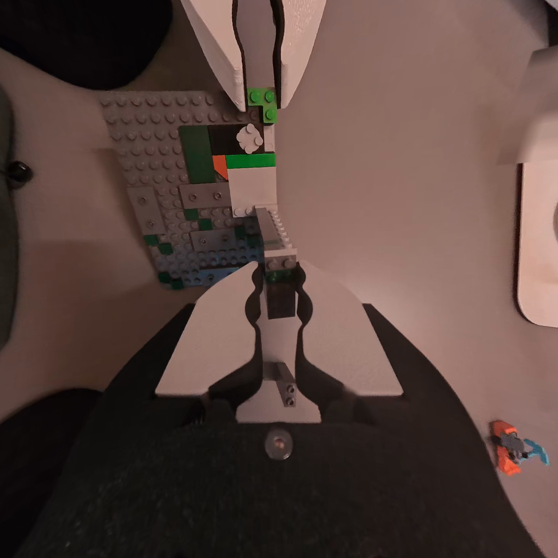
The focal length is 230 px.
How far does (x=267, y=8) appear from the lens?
22.5 cm

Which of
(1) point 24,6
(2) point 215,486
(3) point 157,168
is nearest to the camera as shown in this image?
(2) point 215,486

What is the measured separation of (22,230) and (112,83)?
14.1 cm

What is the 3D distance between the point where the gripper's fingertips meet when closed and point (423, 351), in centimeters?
18.1

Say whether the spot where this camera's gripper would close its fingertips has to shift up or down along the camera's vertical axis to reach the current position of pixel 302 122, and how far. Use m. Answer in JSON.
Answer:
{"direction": "up", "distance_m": 0.141}

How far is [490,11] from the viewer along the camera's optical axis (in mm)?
262

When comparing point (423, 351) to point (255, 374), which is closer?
point (255, 374)

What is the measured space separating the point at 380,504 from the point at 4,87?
0.34 metres

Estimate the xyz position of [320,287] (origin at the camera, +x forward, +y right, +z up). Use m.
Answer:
(0.104, 0.019, -0.004)

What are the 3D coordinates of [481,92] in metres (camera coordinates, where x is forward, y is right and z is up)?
(0.254, 0.220, 0.202)

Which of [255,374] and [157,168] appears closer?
[255,374]

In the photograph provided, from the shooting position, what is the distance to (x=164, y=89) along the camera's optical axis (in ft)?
0.68

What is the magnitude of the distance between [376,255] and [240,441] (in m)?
0.21

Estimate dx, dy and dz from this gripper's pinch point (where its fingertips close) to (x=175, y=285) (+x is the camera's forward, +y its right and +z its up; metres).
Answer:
(0.046, -0.085, -0.014)

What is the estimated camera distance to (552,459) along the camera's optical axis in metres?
0.24

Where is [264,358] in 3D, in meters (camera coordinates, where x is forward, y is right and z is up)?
(0.206, -0.013, -0.070)

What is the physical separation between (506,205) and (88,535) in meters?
0.37

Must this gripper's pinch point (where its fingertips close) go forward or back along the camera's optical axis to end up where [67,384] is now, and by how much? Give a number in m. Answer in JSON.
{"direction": "forward", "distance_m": 0.038}

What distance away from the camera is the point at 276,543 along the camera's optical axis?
38 millimetres

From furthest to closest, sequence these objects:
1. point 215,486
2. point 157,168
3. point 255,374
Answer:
point 157,168, point 255,374, point 215,486

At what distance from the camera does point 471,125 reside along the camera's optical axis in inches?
9.85

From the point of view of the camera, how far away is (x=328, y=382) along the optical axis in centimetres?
6.6

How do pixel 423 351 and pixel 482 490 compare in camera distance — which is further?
pixel 423 351

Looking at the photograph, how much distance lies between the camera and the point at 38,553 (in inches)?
1.54

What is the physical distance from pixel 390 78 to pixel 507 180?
166mm

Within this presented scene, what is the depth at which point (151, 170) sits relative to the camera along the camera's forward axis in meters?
0.15

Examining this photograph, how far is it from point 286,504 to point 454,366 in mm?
259
